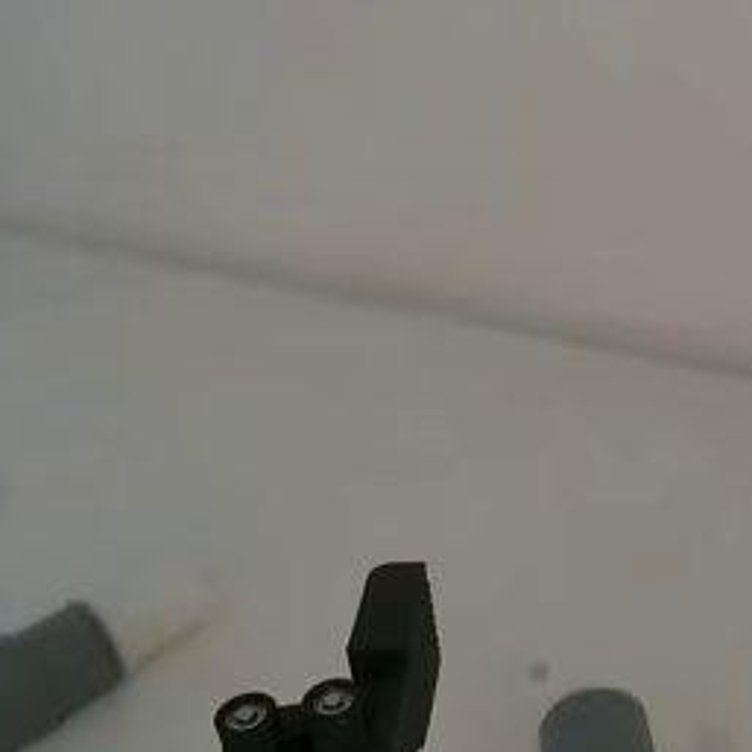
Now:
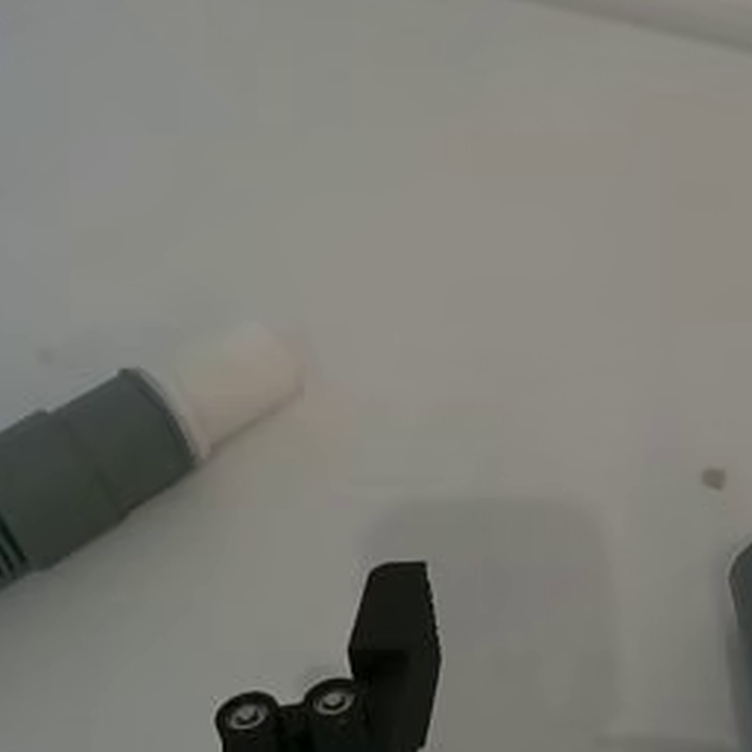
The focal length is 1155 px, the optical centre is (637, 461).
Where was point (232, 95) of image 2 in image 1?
[165, 393]
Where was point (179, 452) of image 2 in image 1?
[113, 665]
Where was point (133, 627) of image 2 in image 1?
out of view
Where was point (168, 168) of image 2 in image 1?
[110, 451]
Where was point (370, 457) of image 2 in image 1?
[264, 666]
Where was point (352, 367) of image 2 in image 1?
[253, 598]
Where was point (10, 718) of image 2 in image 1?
out of view
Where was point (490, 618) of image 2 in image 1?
out of view
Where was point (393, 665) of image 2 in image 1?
on the gripper
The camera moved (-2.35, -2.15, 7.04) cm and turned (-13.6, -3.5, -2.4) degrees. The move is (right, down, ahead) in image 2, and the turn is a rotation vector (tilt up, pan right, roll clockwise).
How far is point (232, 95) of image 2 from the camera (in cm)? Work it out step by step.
Same point in image 1: (165, 393)
Lens distortion: small
With the camera's turn undone = (165, 393) rotated by (13.6, 3.5, 2.4) degrees = (236, 94)
Parallax in x = 236 - 232 = 4 px, too small to triangulate
Depth by eye ≈ 29.9 cm
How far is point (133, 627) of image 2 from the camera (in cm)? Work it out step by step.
Same point in image 1: out of view, so can't triangulate
Depth by eye ≈ 20.7 cm
